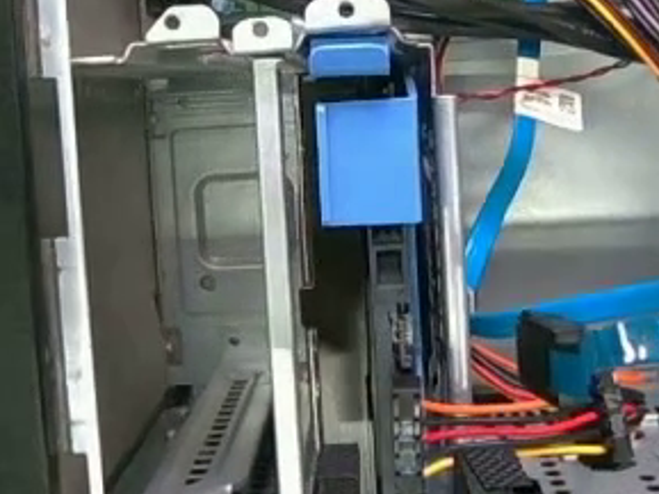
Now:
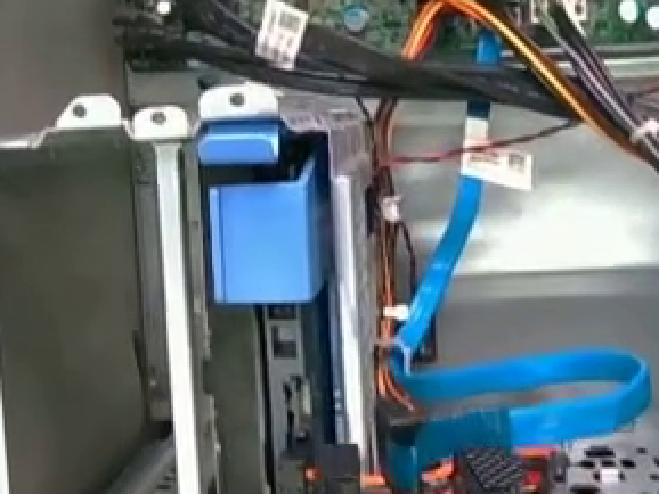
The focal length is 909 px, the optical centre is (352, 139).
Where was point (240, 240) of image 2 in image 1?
[347, 159]
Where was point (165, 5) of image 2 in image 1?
out of view
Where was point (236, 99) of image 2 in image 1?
[344, 8]
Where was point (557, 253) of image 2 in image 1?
[584, 204]
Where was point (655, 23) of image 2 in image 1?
out of view
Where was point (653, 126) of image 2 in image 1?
out of view
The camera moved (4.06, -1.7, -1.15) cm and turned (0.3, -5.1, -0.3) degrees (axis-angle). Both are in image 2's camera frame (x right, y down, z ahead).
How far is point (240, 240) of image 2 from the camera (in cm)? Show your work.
In image 1: (347, 159)
Lens distortion: small
Corrected for the turn = (347, 159) rotated by (-0.3, 5.1, 0.3) degrees = (428, 164)
Shift in x = 428 - 240 = 188 px
Pixels from centre = 428 - 352 = 76 px
Depth = (focal length · move right - pixels from centre · move ahead) / shift = (909 · 4.06 - 76 · (-1.15)) / 188 = (3690.54 - (-87.4)) / 188 = 3777.94 / 188 = 20.1 cm
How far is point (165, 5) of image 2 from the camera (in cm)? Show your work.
In image 1: out of view, so can't triangulate
Estimated depth ≈ 33.1 cm
